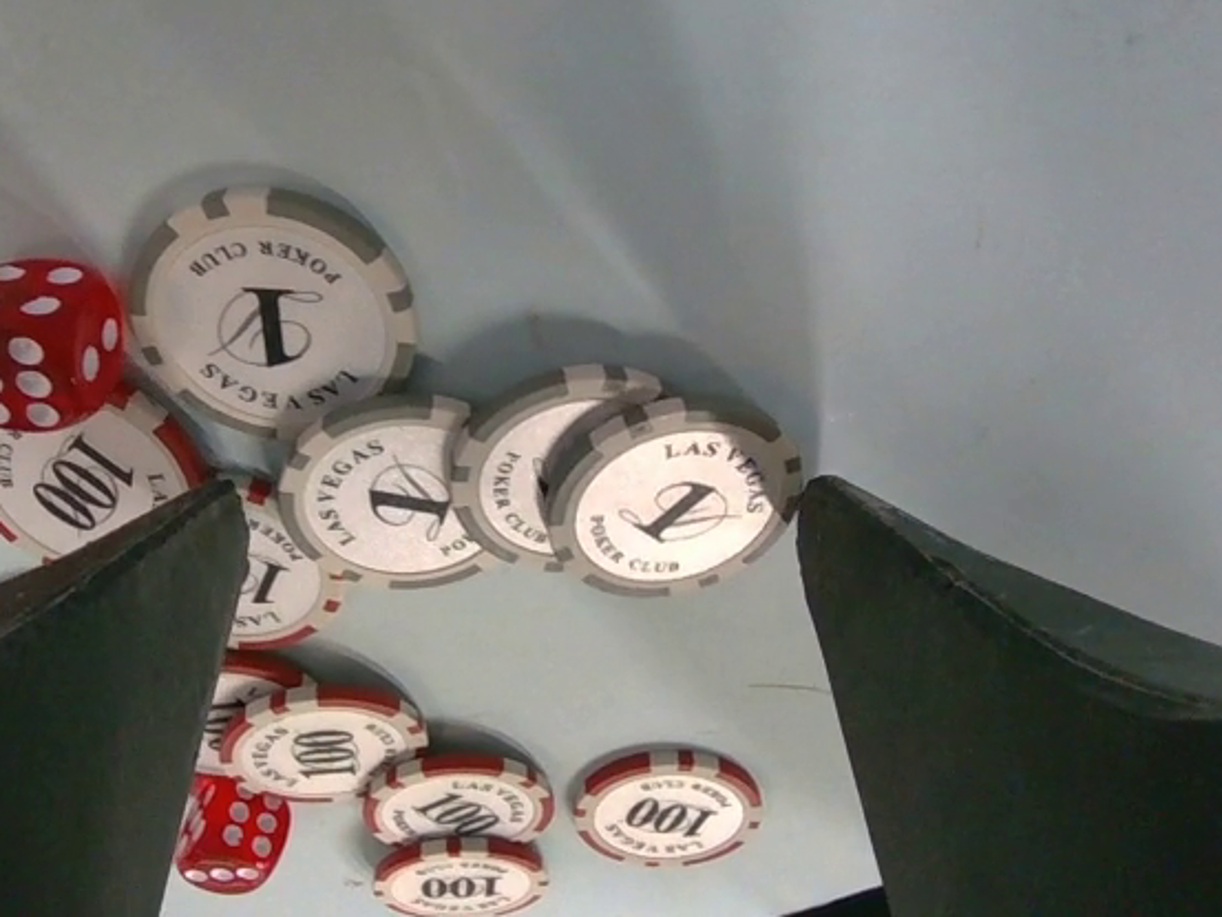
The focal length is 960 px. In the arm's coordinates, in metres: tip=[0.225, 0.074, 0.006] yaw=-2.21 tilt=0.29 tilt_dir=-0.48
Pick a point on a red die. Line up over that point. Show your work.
Red die: at (34, 314)
Going straight down, the gripper lands at: (516, 502)
Error right in the image ≈ -0.060 m
Error up in the image ≈ 0.040 m
Image right, in the arm's axes = (cos(yaw), sin(yaw)) = (cos(-2.21), sin(-2.21)) = (-0.597, -0.803)
Image up, in the arm's axes = (-sin(yaw), cos(yaw)) = (0.803, -0.597)
Move = error right · image right + error up · image up = -0.060 · (-0.597, -0.803) + 0.040 · (0.803, -0.597) = (0.068, 0.024) m
Target = tip + move = (0.225, 0.074) + (0.068, 0.024) = (0.293, 0.098) m
Length of the move = √(0.068² + 0.024²) = 0.072 m
Lined up already (within 0.02 m)? 0.072 ≥ 0.02, so no
